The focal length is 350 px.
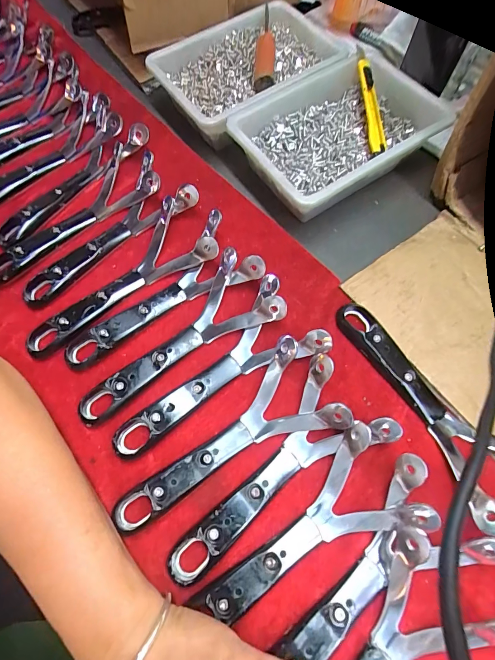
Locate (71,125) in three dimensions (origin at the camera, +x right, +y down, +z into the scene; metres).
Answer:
(-0.223, -0.258, 0.444)

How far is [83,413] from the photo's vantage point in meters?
0.304

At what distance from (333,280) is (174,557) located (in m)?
0.278

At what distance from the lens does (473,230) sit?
0.368 metres

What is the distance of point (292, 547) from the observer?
0.264 metres

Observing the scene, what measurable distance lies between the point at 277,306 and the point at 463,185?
0.239 m

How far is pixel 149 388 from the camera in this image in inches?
12.52

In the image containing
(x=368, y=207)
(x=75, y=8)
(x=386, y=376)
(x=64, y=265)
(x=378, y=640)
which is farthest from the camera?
(x=75, y=8)

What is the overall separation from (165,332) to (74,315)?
0.281 ft

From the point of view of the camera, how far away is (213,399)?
0.310m

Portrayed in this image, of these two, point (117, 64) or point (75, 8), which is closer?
point (117, 64)

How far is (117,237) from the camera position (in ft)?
1.227

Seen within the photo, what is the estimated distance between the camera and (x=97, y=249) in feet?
1.196

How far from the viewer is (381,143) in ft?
1.299

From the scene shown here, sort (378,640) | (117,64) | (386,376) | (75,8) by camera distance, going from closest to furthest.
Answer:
(378,640)
(386,376)
(117,64)
(75,8)

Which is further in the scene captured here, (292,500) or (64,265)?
(64,265)

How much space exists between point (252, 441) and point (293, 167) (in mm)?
289

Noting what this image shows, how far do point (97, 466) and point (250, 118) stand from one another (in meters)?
0.383

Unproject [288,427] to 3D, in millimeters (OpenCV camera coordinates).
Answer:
(35, 82, 296)

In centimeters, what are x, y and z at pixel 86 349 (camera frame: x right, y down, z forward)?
(-15.3, 1.8, 33.3)

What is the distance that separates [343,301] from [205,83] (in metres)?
0.326

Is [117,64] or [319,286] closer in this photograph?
[319,286]

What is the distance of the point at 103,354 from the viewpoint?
0.324m
